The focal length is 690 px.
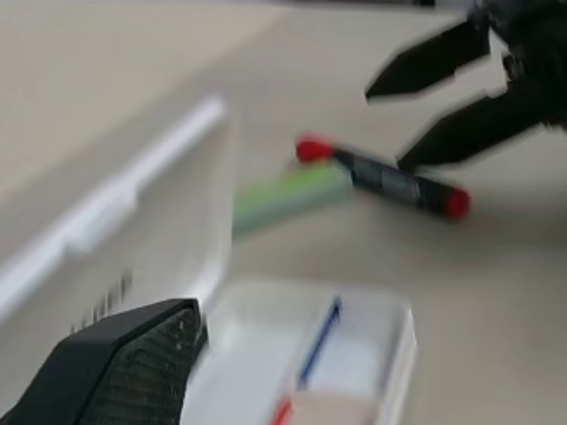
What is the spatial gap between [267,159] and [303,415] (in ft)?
0.73

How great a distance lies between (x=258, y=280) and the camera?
0.32 m

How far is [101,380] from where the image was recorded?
7.2 cm

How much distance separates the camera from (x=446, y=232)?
34.5 centimetres

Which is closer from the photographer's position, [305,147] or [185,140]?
[185,140]

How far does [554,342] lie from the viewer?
266 mm

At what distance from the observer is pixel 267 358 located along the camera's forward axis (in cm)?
27.3

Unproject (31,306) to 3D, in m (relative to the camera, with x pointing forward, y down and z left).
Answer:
(0.154, 0.021, 0.053)

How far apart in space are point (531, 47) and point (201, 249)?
182 millimetres

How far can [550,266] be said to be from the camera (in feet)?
1.02

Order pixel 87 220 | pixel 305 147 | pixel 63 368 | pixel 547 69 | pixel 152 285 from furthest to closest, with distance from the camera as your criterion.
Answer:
pixel 305 147 > pixel 547 69 > pixel 152 285 > pixel 87 220 > pixel 63 368

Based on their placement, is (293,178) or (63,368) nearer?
(63,368)

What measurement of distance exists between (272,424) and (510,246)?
0.521 feet

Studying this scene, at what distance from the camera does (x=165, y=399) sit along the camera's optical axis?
89 millimetres

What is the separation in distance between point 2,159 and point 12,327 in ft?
1.17

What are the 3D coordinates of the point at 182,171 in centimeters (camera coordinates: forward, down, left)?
(20.8, -1.1, 2.9)

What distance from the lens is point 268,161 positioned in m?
0.43

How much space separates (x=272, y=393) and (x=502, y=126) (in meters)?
0.17

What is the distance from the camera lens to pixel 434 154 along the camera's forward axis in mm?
336

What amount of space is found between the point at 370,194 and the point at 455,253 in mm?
75

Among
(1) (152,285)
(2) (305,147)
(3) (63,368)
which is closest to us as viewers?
(3) (63,368)

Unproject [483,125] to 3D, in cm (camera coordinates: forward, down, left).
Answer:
(32.2, -4.2, -9.5)

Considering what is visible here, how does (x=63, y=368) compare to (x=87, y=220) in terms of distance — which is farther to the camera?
(x=87, y=220)
